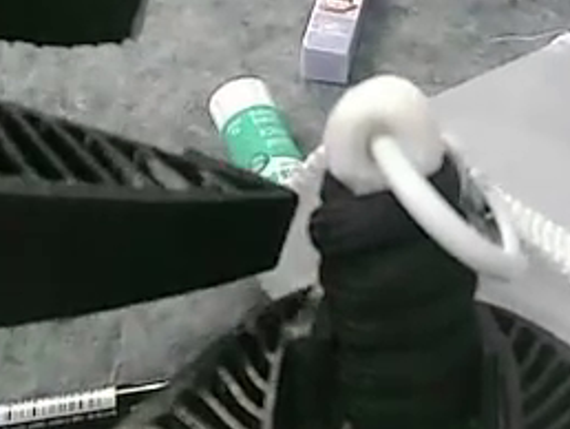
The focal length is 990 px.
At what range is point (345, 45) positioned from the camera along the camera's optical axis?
34.5 cm

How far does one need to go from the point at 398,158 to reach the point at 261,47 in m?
0.268

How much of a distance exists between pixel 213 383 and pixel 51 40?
0.073 m

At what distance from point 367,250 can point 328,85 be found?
253 mm

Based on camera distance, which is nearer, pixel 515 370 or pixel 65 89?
pixel 515 370

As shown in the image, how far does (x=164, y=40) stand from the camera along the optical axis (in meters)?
0.367

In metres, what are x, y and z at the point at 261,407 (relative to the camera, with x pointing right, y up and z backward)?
(-0.002, -0.020, -0.108)

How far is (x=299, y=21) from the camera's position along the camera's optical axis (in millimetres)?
377

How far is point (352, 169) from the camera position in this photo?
0.108m

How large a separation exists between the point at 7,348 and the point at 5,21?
15.4cm

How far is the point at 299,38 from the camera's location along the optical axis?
1.216 ft

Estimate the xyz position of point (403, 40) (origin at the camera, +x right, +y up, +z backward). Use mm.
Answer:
(44, 65, -372)

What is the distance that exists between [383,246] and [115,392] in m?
0.180

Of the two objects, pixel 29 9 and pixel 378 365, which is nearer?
pixel 378 365

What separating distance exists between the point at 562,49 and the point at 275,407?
296mm

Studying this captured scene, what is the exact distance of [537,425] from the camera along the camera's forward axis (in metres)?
0.101

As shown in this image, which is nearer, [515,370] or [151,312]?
[515,370]

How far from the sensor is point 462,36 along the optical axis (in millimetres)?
375

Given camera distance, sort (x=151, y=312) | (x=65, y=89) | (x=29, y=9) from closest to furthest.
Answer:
(x=29, y=9), (x=151, y=312), (x=65, y=89)

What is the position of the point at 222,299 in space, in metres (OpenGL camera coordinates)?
(-0.017, -0.024, -0.298)

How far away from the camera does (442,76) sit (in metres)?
0.362

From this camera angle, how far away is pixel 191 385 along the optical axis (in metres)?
0.108

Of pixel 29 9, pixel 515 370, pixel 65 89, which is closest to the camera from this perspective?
pixel 515 370
